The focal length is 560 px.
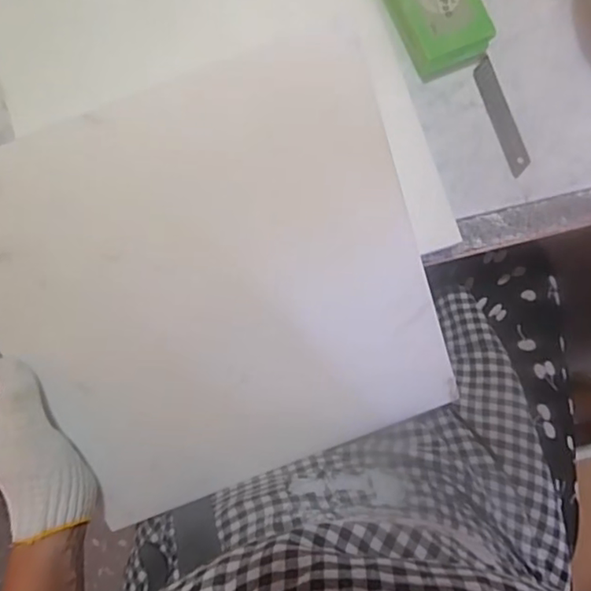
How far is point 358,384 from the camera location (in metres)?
0.449

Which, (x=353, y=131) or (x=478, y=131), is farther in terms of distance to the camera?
(x=478, y=131)

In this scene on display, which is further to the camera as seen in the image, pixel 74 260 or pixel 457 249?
pixel 457 249

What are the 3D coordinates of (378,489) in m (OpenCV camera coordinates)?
(0.060, 0.141, 0.415)

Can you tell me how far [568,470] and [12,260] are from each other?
0.474m

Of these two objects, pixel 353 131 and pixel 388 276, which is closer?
pixel 353 131

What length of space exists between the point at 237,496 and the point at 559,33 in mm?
458

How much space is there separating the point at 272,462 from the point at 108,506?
5.34 inches

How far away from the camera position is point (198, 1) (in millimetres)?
430

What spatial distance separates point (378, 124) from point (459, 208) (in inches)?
4.49

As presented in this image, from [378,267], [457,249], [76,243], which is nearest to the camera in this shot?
[76,243]

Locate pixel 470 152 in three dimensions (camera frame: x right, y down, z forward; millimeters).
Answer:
(141, -116, 448)

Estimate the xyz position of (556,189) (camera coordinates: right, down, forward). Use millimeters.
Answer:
(210, -86, 448)

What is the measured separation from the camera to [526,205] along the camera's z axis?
45.3cm

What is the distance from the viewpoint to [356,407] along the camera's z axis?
1.501ft

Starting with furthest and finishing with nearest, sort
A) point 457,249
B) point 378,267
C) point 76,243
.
point 457,249 → point 378,267 → point 76,243

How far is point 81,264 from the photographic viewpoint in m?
0.373

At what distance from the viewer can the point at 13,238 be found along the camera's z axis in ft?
1.211

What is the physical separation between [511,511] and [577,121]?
0.314 m

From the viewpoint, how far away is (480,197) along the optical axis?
1.467 ft

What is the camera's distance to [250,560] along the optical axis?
27.8 cm

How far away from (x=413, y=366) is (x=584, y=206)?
7.57 inches

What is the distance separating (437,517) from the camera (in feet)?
1.349
